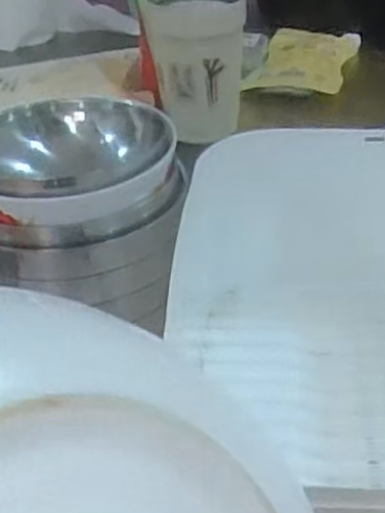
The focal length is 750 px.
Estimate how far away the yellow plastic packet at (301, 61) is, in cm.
89.7
